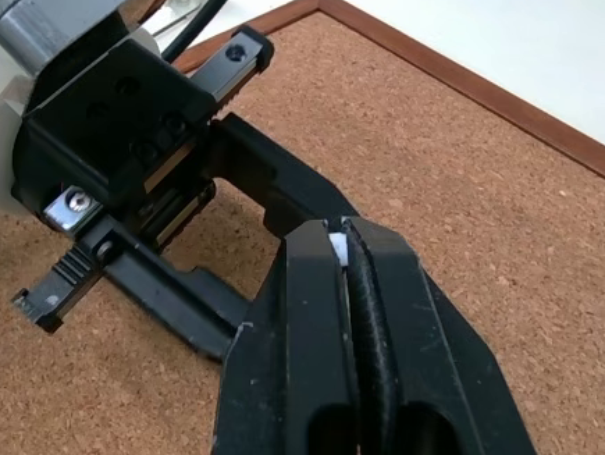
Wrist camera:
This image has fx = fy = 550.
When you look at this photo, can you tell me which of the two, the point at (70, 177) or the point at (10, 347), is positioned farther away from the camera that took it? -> the point at (10, 347)
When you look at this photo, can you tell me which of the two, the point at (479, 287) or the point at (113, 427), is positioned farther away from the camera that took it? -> the point at (479, 287)
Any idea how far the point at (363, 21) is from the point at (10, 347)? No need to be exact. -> 0.25 m
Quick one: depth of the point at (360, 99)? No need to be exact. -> 0.28 m
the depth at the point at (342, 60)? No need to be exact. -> 0.30 m
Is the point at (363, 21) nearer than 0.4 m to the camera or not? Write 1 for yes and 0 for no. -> 1
